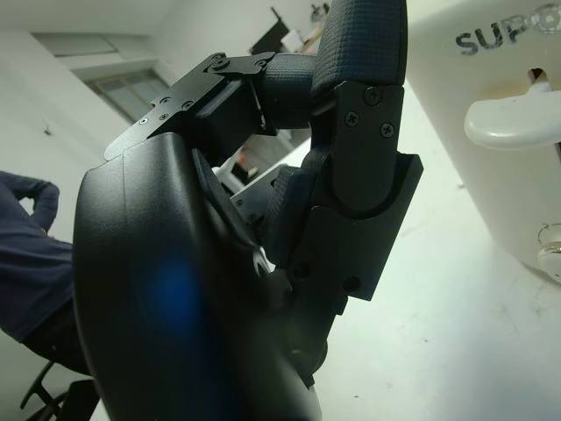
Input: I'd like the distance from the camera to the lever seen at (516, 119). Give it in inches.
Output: Estimated at 2.7 inches.
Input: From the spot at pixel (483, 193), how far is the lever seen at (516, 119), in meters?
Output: I get 0.068 meters.
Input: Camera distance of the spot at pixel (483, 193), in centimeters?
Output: Its depth is about 12.3 centimeters.
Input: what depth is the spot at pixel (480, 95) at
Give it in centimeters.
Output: It's 8.4 centimeters away.
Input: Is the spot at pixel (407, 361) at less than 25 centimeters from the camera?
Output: Yes
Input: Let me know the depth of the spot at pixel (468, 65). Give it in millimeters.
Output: Somewhere near 79 millimeters.
